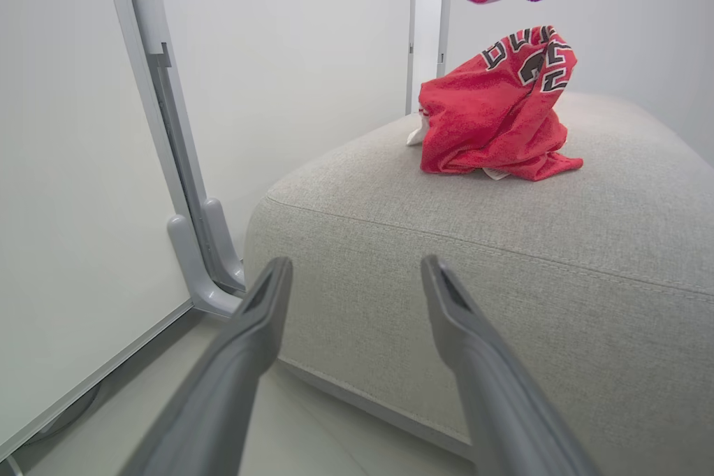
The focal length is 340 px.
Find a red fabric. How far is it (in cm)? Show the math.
Position in the image: (497, 130)
Edges: (424, 110), (554, 102)
Span in the image = √((554 - 424)² + (110 - 102)²) = 130 px
Physical span ≈ 12.1 cm
Distance from the camera = focal length · physical span / span in the image = 340 · 12.1 / 130 = 31.6 cm
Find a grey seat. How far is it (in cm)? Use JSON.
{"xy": [640, 287], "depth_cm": 24.0}
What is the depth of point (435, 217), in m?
0.316
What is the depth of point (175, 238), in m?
0.582
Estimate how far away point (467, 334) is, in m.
0.072
